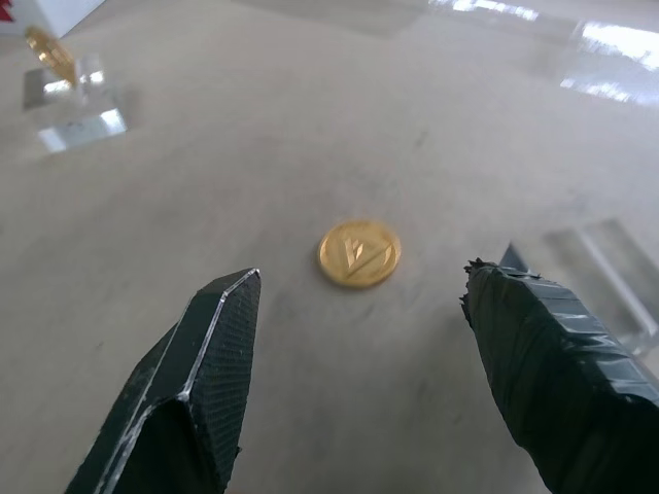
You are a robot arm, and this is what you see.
Looking at the picture, what's the actual width of the gold coin at pixel (360, 251)?
2.4 centimetres.
What's the z-distance of the gold coin at pixel (360, 251) from the camera?
a) 21.0 centimetres b) 37.3 centimetres c) 11.9 centimetres
c) 11.9 centimetres
